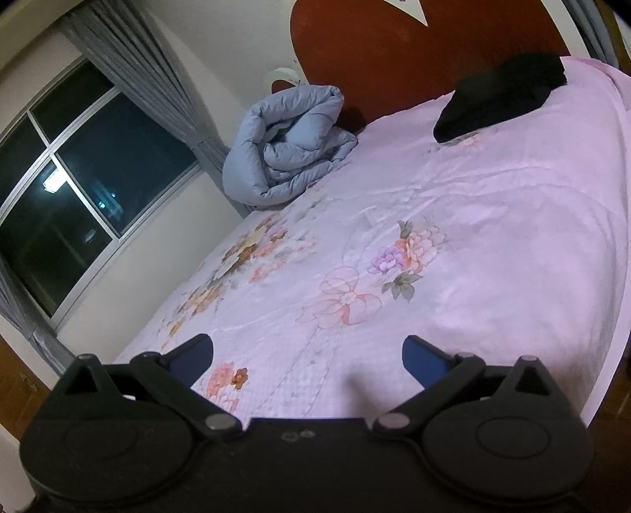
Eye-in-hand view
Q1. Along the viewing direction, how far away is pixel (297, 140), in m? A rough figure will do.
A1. ~0.91 m

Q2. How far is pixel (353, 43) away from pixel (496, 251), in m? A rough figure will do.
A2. ~0.88 m

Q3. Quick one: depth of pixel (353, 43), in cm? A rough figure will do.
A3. ~73 cm

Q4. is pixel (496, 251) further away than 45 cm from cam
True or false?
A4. False

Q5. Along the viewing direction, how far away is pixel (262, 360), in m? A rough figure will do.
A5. ~0.33 m

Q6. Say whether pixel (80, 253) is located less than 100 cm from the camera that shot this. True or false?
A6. False

